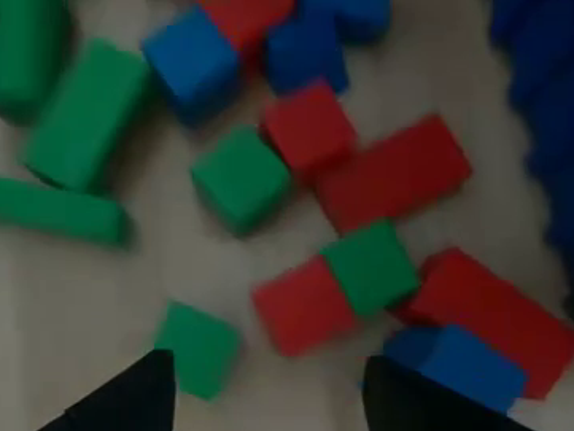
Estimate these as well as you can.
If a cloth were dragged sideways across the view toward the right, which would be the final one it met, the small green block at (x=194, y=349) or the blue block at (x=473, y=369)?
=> the blue block
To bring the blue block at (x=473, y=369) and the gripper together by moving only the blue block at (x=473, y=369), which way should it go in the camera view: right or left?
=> left
